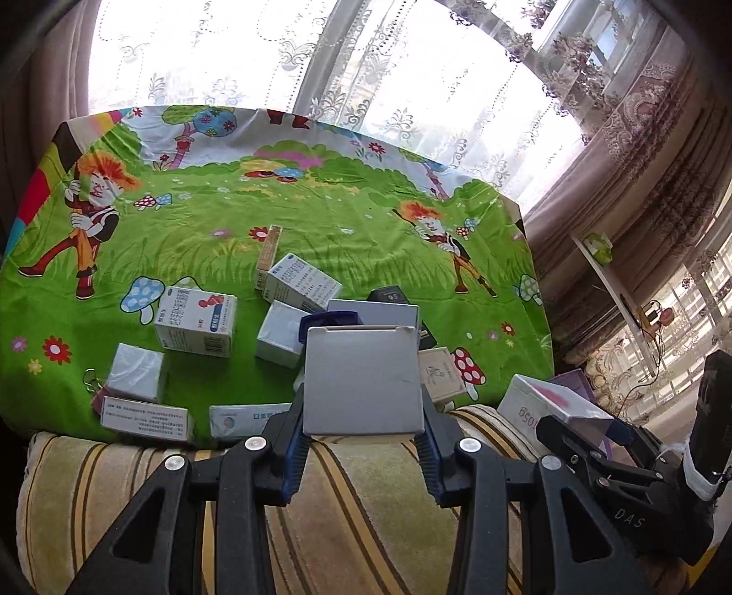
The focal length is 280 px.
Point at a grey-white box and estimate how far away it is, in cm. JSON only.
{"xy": [362, 372], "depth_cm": 9.5}
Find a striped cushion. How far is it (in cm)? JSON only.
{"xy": [362, 525], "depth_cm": 12.8}
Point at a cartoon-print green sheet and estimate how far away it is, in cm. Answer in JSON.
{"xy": [171, 195], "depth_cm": 32.1}
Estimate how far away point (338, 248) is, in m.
0.378
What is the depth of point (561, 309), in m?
1.485
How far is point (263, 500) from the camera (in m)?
0.063
